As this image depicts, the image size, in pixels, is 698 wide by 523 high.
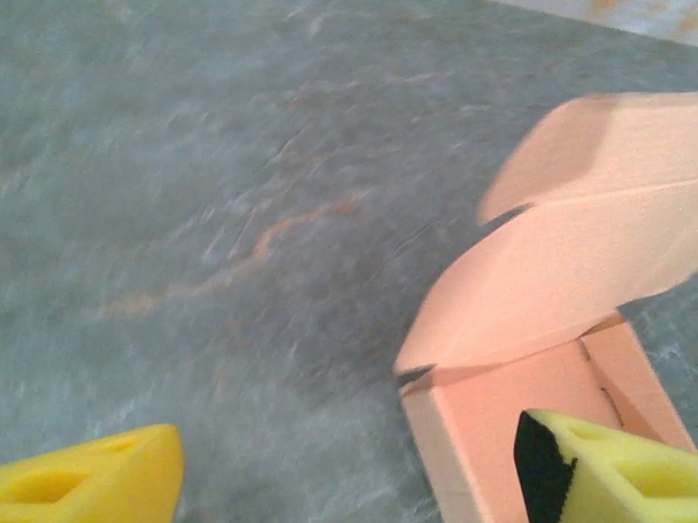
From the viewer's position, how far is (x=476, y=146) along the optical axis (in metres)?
0.36

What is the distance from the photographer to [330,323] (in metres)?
0.26

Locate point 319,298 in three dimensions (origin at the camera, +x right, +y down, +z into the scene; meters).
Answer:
(-0.018, 0.022, 0.264)

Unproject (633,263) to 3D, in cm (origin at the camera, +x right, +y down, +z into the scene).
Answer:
(14.7, 0.1, 23.4)

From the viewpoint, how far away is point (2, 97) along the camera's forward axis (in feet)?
0.82

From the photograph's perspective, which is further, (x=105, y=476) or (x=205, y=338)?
(x=205, y=338)

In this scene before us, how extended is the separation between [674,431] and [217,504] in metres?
0.26

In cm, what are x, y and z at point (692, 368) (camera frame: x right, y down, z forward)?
(26.0, 8.1, 34.2)

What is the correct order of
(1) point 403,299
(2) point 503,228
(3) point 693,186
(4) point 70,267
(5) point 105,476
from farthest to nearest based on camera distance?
(1) point 403,299 → (4) point 70,267 → (3) point 693,186 → (2) point 503,228 → (5) point 105,476

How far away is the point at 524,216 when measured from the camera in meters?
0.16

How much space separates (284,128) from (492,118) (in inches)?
7.33

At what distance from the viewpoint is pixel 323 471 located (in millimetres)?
226

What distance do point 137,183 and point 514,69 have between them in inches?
13.92

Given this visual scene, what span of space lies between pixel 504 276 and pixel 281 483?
14.4 cm

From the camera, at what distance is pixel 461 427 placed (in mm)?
259

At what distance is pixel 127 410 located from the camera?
0.682 ft

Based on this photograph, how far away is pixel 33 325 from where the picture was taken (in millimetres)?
209

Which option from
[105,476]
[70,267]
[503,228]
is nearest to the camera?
[105,476]

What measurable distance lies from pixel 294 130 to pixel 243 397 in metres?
0.18

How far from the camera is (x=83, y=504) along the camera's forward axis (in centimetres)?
5.9

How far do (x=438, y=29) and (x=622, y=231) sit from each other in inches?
11.58

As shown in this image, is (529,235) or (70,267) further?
(70,267)

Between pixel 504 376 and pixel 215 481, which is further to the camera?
pixel 504 376
